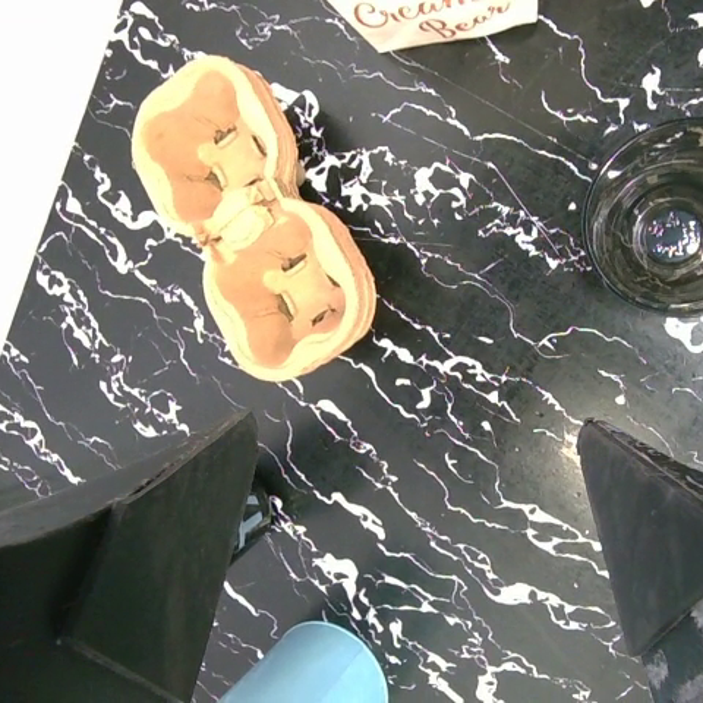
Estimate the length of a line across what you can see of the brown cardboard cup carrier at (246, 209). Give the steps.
Real span ≈ 21.7 cm
Edges: (175, 73), (326, 361)
Apparent span = √((326 - 175)² + (361 - 73)²) = 325 px
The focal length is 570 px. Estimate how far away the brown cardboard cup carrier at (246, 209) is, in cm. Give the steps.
Distance from the camera = focal length · real span / apparent span = 570 · 21.7 / 325 = 38.1 cm
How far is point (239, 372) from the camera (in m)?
0.468
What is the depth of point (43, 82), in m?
0.458
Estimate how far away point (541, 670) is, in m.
0.402
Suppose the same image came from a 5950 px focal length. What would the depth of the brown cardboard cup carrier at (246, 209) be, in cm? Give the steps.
Distance from the camera = focal length · real span / apparent span = 5950 · 21.7 / 325 = 397.3 cm
